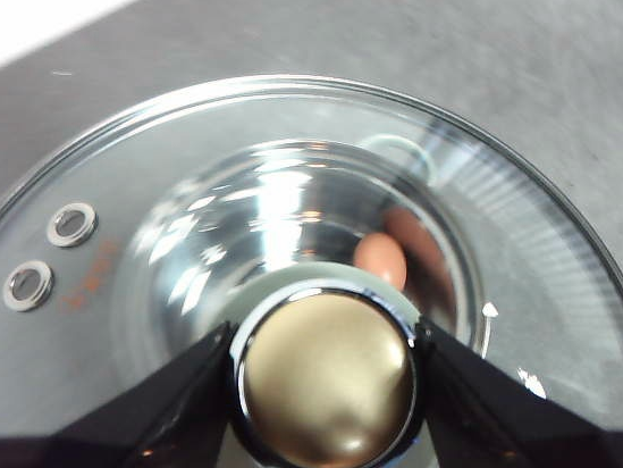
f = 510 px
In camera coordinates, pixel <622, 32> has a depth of 66.1 centimetres.
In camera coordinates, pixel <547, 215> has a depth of 21.2 centimetres.
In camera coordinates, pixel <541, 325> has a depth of 41.6 centimetres.
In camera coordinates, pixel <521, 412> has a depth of 8.3 centimetres.
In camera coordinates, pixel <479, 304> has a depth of 34.0 centimetres.
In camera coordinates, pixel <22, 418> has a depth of 41.0 centimetres.
